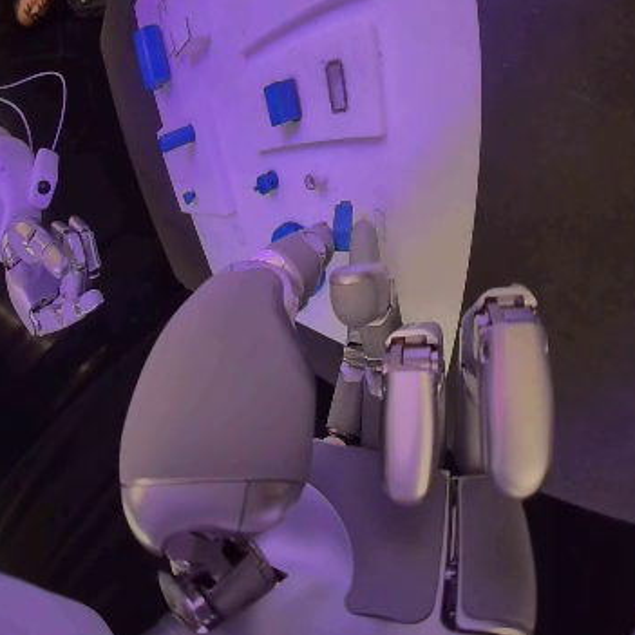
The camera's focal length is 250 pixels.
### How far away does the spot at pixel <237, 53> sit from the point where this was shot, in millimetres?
148

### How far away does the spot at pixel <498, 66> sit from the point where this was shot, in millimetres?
71

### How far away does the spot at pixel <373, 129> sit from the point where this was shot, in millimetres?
122

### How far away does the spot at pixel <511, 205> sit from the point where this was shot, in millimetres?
101

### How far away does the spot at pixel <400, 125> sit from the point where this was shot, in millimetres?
117

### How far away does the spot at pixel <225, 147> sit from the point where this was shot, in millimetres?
216

